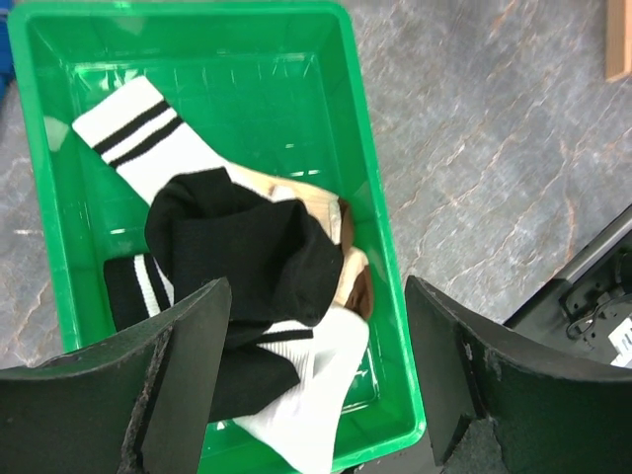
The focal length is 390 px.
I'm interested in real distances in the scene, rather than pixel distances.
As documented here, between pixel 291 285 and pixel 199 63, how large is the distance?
22.0 cm

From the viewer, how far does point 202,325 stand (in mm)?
114

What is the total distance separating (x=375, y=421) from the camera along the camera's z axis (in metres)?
0.33

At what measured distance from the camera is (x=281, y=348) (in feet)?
1.06

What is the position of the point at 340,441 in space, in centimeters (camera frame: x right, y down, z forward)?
(1.5, 16.5, 31.2)

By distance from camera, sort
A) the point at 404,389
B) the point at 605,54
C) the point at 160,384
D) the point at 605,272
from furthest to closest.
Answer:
the point at 605,54, the point at 605,272, the point at 404,389, the point at 160,384

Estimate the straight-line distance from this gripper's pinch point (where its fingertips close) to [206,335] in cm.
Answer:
4.7

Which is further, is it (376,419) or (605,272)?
(605,272)

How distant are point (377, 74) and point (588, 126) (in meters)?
0.28

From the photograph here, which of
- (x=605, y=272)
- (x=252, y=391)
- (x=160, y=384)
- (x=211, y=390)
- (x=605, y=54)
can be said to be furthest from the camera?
(x=605, y=54)

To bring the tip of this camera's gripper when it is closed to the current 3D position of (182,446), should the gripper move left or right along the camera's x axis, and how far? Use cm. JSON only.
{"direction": "left", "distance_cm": 3.4}

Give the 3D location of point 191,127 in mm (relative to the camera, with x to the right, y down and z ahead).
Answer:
(-112, -95, 330)

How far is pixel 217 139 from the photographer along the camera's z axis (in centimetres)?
34.4

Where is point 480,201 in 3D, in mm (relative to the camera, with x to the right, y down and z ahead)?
(171, -40, 416)

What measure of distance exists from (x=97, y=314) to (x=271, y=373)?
5.42 inches

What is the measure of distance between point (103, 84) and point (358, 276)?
27.3 cm

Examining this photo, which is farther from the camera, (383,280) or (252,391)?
(383,280)

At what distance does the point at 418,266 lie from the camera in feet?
1.28

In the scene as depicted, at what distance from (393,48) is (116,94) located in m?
0.27

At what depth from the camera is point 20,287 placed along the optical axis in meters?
0.30

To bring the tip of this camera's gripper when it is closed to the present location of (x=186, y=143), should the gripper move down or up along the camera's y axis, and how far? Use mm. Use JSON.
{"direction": "up", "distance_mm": 99}

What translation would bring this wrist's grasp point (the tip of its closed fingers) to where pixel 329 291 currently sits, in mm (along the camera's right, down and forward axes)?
(8, 26, 174)

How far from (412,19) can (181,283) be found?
359 mm

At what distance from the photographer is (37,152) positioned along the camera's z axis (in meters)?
0.26

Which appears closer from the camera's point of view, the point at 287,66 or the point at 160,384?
the point at 160,384

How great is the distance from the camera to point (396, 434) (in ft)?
1.02

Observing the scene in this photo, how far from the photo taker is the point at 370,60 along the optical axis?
1.292ft
